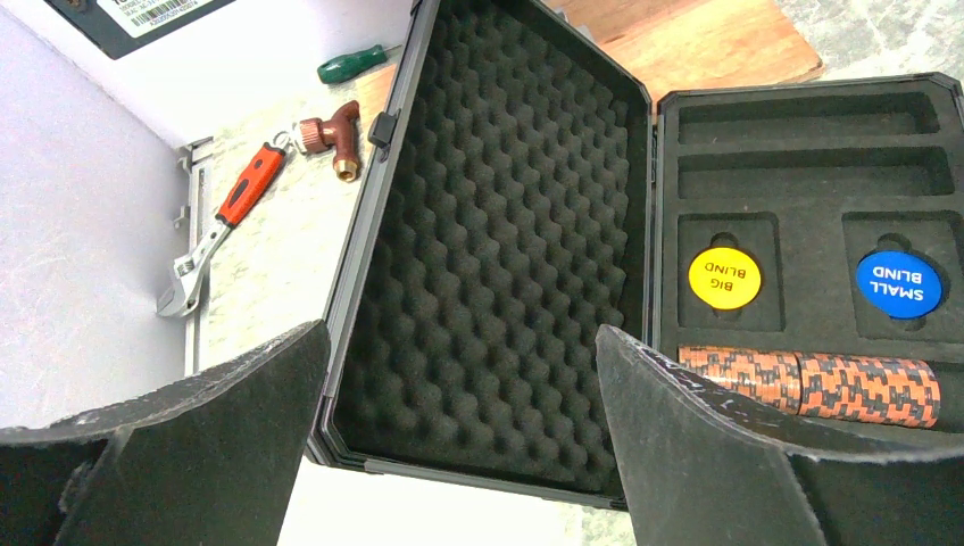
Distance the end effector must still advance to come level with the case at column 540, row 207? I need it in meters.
about 0.163m
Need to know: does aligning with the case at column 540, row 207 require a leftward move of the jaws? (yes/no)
no
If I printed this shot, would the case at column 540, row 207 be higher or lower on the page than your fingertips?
higher
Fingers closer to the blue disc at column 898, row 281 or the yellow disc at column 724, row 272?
the yellow disc
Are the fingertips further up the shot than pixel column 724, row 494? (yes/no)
yes
